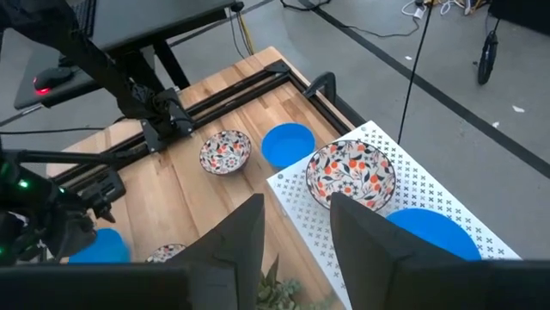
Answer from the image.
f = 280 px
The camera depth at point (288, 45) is 238 cm.
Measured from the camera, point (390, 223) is 8 cm away.
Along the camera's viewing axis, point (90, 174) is 73 cm out.
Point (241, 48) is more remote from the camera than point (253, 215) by 233 cm.
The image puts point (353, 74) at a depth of 203 cm.
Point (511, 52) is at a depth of 188 cm.
